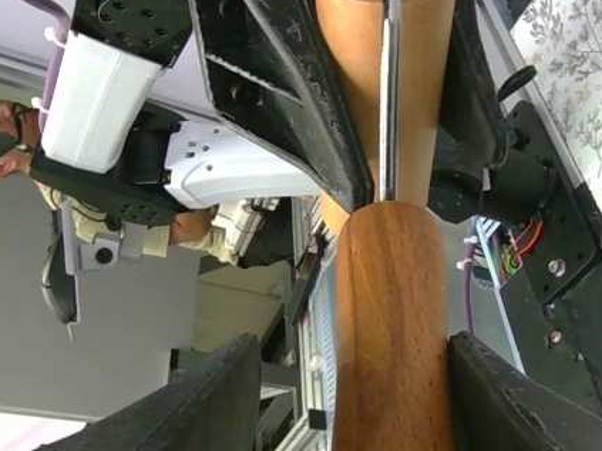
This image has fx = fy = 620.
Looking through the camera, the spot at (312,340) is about 0.954 m away.
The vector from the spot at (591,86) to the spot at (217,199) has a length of 0.331 m.
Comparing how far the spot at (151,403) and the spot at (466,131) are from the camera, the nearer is the spot at (151,403).
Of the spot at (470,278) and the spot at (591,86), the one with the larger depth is the spot at (470,278).
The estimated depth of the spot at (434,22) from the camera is 0.171 m.
